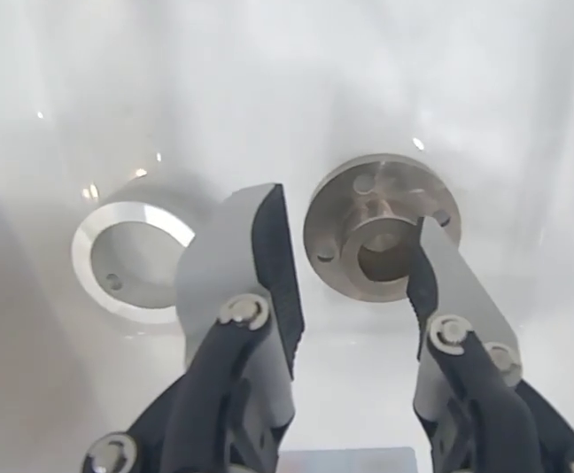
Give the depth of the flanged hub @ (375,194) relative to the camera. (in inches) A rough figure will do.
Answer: 5 inches.
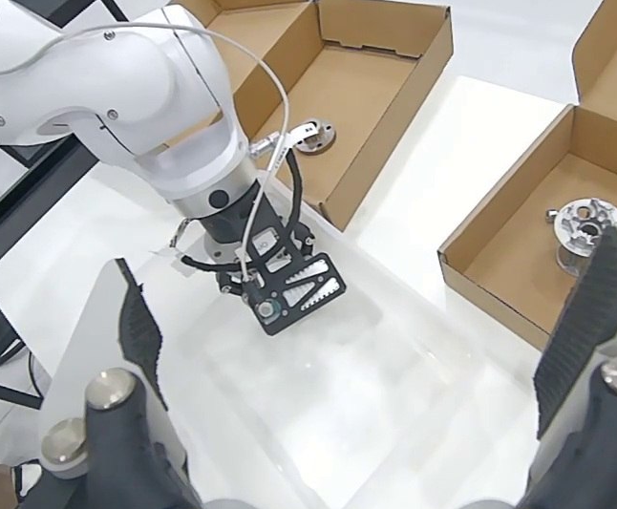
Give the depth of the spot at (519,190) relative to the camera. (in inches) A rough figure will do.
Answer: 17 inches.
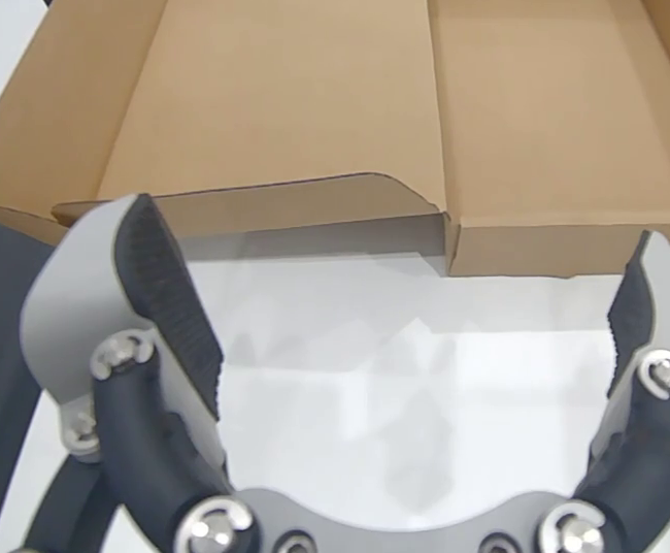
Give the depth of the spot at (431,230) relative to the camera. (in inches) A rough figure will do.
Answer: 12 inches.
